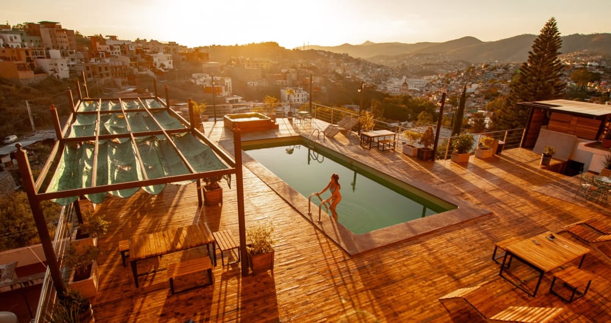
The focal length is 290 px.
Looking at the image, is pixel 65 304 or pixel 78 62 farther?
pixel 78 62

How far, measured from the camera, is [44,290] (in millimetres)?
3330

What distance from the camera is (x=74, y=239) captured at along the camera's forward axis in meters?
4.66

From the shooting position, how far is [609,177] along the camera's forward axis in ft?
24.2

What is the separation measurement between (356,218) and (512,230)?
3.20 metres

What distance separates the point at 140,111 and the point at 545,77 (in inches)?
941

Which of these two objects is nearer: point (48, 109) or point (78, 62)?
point (48, 109)

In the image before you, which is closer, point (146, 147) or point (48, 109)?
point (146, 147)

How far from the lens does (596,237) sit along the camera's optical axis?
16.9ft

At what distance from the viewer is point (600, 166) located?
343 inches

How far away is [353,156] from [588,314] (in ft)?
22.5

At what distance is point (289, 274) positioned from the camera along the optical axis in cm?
451

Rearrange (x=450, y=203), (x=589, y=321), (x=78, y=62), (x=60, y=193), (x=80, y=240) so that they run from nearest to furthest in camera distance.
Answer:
(x=60, y=193) < (x=589, y=321) < (x=80, y=240) < (x=450, y=203) < (x=78, y=62)

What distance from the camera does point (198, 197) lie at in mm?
6723

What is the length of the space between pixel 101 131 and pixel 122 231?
193cm

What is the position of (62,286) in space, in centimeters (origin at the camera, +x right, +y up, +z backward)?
(-286, -147, -346)

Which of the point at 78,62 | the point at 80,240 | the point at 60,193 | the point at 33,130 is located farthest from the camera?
the point at 78,62

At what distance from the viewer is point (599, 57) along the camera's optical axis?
2813 inches

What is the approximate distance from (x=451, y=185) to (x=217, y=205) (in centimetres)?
601

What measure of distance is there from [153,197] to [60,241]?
234 cm

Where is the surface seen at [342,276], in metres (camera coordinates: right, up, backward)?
(0.56, -1.75, -4.46)

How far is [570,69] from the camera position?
193 ft

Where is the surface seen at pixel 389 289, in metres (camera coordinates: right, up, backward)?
(1.21, -1.83, -4.23)
